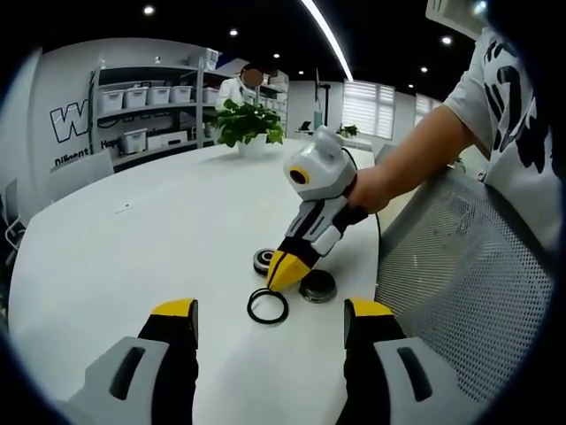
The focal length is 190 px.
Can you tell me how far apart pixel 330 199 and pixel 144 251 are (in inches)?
11.94

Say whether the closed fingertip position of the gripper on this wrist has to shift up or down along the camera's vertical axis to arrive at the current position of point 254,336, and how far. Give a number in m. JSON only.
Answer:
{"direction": "down", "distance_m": 0.065}

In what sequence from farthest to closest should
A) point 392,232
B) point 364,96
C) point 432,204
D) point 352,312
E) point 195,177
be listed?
point 364,96 → point 195,177 → point 392,232 → point 432,204 → point 352,312

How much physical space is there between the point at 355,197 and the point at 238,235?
0.203 meters

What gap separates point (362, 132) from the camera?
456.1cm

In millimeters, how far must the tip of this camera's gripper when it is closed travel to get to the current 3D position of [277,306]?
95

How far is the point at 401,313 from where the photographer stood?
0.593 ft

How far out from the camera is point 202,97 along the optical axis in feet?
6.611

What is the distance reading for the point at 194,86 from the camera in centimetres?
205.2

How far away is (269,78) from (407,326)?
454.3 centimetres

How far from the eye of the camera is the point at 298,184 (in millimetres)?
235

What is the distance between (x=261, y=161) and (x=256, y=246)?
62.2 centimetres

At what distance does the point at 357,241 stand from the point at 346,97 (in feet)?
18.448

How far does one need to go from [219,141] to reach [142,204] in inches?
21.78

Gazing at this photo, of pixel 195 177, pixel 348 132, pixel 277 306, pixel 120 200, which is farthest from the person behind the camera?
pixel 348 132

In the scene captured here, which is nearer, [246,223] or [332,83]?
[246,223]

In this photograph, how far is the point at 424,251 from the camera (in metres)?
0.210

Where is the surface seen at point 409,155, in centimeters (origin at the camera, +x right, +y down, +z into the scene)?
(19.5, -8.9, 21.7)

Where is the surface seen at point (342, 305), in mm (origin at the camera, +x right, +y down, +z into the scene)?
(78, 109, 199)

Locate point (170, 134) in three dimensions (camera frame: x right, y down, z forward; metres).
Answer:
(-1.470, -1.108, 2.062)

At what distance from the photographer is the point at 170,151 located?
2.352 meters

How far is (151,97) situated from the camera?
4.675 ft

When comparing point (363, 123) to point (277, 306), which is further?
point (363, 123)

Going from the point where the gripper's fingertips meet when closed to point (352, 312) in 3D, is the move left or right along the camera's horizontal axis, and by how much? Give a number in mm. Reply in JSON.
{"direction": "right", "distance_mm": 37}

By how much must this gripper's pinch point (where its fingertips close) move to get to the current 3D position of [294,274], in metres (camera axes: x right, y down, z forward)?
(0.014, 0.005, 0.081)

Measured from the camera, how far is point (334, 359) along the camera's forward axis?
0.453 ft

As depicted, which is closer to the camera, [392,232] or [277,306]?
[277,306]
